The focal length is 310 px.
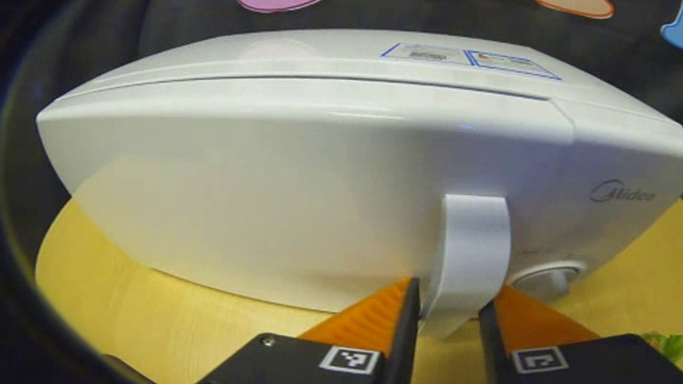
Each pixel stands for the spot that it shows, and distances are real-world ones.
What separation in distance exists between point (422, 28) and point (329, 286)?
0.48 metres

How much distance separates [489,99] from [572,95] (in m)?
0.05

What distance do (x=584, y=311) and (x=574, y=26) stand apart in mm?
492

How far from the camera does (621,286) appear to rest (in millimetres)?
218

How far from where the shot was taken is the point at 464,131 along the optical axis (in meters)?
0.08

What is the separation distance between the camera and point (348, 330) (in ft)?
0.34

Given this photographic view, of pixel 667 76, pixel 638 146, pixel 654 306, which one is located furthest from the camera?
pixel 667 76

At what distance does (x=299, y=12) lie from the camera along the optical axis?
48.5cm

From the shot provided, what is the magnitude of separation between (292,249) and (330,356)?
0.08 metres

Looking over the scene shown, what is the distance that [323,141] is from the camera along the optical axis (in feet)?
0.31

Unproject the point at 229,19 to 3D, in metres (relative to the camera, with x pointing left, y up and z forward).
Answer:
(0.287, 0.402, 0.538)

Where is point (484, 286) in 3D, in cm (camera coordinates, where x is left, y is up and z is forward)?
(-4.9, -4.0, 9.5)

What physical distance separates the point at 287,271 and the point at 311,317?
0.09 metres

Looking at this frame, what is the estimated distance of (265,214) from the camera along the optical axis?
0.440 feet

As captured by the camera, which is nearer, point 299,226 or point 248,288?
point 299,226

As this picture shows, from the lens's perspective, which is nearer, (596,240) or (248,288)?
(596,240)

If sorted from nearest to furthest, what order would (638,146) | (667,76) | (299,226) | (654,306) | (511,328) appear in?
(638,146) → (511,328) → (299,226) → (654,306) → (667,76)

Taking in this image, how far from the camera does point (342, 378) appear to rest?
2.76 inches

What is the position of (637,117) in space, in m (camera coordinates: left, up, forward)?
(-0.113, 0.034, 0.073)

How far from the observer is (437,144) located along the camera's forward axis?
0.279 ft

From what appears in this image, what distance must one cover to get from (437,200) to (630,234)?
10.7 cm

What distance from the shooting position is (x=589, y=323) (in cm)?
19.7

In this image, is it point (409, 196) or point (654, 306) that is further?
point (654, 306)
